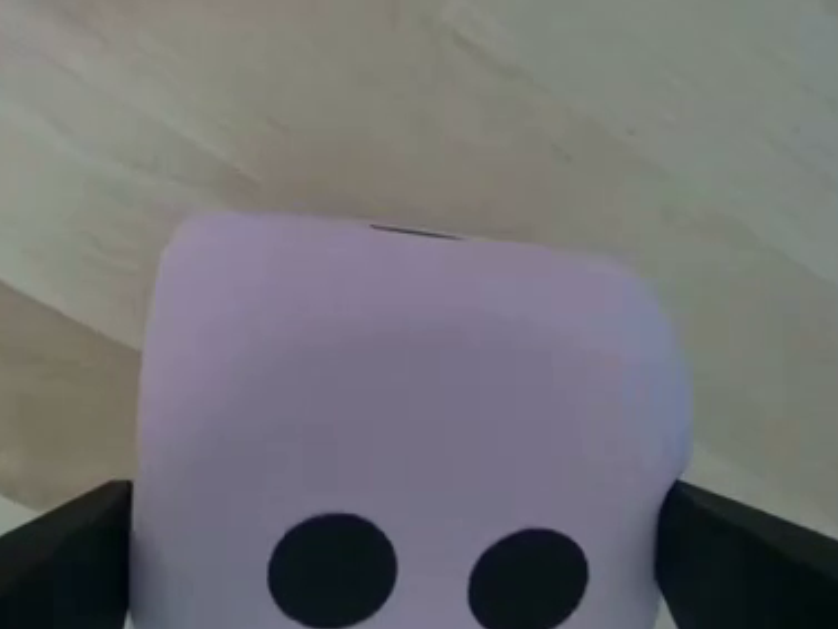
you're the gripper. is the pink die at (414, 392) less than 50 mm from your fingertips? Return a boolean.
true
